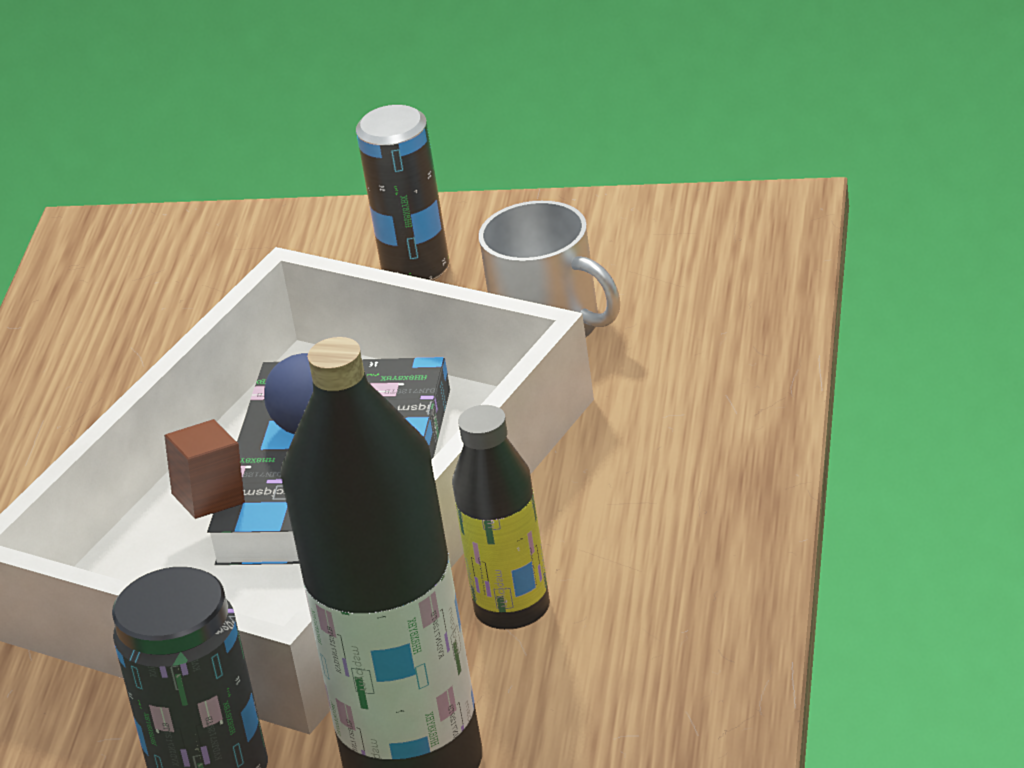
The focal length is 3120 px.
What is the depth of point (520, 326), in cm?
220.7
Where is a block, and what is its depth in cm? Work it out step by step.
Position in the image: (204, 468)
Opposite edges: (199, 423), (210, 514)
Size in the image = √((210 − 199)² + (514 − 423)²) = 92 px
True size ≈ 6.3 cm
Distance = focal length × true size ÷ size in the image = 3120 × 6.3 ÷ 92 = 213.7 cm
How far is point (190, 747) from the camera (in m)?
1.89
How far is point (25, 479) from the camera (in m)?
2.24
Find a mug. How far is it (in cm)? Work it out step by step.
Position in the image: (546, 260)
Opposite edges: (497, 294), (589, 251)
Size in the image = √((589 − 497)² + (294 − 251)²) = 102 px
True size ≈ 7.3 cm
Distance = focal length × true size ÷ size in the image = 3120 × 7.3 ÷ 102 = 223.3 cm
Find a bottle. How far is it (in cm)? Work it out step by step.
Position in the image: (498, 523)
Opposite edges: (459, 523), (535, 510)
Size in the image = √((535 − 459)² + (523 − 510)²) = 77 px
True size ≈ 4.9 cm
Distance = focal length × true size ÷ size in the image = 3120 × 4.9 ÷ 77 = 198.5 cm
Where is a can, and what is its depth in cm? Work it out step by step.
Position in the image: (403, 192)
Opposite edges: (368, 200), (437, 188)
Size in the image = √((437 − 368)² + (200 − 188)²) = 70 px
True size ≈ 5.2 cm
Distance = focal length × true size ÷ size in the image = 3120 × 5.2 ÷ 70 = 231.8 cm
